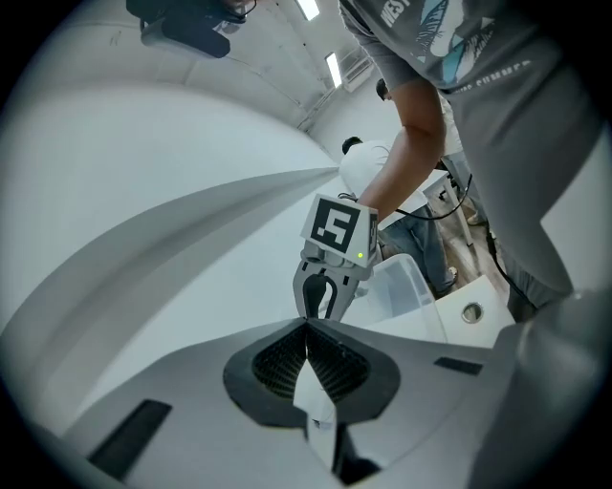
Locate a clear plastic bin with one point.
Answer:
[408,284]

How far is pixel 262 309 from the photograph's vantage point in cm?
43.5

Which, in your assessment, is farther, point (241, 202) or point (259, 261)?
point (241, 202)

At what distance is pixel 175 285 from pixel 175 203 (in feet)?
0.688

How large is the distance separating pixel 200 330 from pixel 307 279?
0.322 metres

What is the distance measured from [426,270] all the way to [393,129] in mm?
3382

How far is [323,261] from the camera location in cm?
18.9

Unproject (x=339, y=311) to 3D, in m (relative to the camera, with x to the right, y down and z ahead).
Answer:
(0.047, 0.092, 0.186)

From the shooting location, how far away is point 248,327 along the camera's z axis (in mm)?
374

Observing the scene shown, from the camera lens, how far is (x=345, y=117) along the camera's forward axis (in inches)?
108.72

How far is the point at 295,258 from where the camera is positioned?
2.233ft

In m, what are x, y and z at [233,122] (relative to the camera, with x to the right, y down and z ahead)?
(-0.520, -0.891, 0.794)

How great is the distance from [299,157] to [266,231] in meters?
0.993

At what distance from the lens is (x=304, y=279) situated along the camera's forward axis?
21.5cm

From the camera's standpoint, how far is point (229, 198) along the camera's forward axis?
51.2cm

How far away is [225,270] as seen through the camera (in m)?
0.424

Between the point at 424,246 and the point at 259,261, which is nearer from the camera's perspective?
the point at 259,261

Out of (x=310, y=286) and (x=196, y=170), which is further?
(x=196, y=170)
